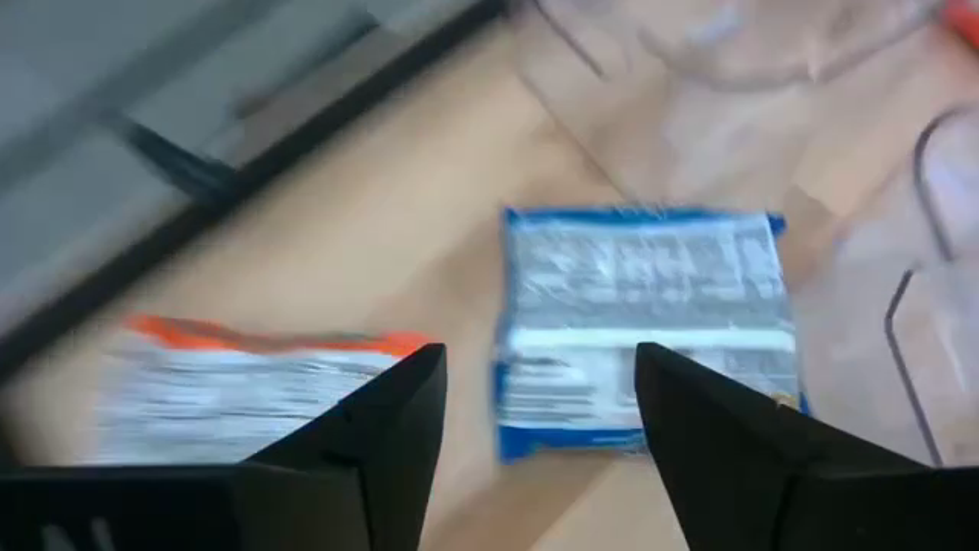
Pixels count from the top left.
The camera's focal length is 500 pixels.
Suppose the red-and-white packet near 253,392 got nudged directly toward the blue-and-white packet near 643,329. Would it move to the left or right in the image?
right
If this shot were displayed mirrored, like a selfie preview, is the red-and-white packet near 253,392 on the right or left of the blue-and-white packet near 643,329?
right
